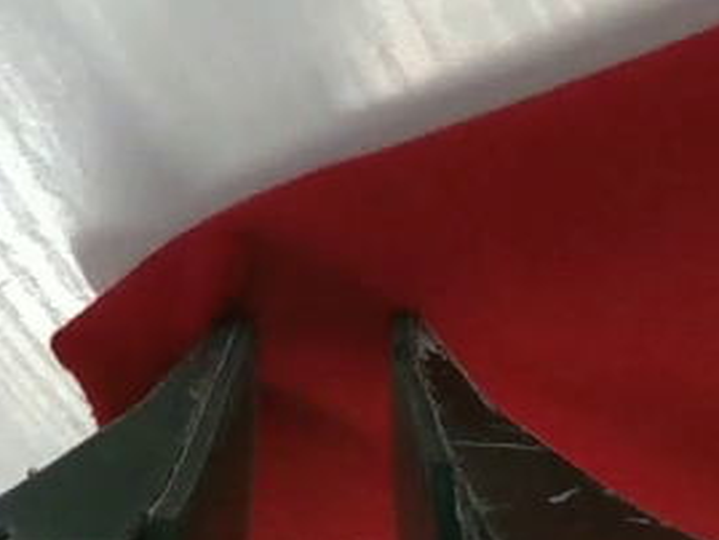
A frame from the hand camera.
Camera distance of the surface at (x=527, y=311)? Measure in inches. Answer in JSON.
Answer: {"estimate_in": 5.9}
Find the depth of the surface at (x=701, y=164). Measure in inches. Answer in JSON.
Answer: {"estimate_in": 5.7}
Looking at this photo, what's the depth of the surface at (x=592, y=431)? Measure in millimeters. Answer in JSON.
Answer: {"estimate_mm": 162}
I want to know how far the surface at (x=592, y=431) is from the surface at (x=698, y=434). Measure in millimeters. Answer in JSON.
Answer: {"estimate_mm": 17}
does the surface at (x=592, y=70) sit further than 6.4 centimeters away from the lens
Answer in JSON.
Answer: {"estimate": true}
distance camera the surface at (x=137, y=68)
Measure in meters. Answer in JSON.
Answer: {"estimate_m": 0.131}
